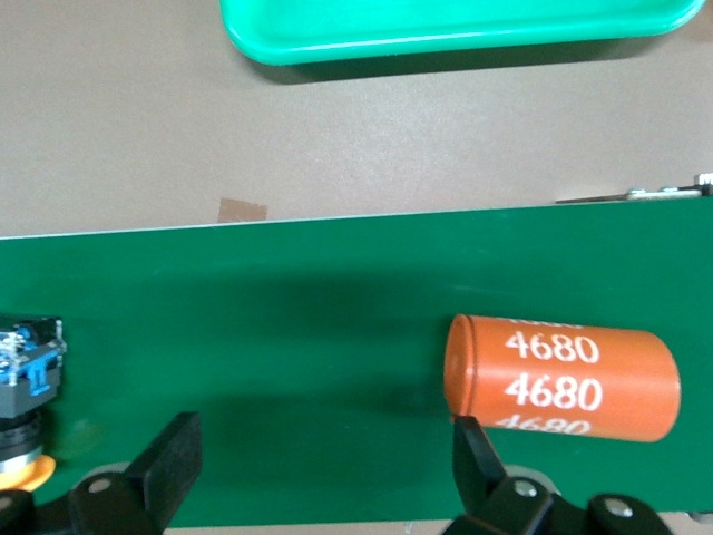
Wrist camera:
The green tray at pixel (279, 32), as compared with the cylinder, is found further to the left in the image.
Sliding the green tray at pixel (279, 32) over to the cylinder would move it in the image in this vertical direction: down.
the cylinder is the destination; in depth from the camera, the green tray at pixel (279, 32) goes closer
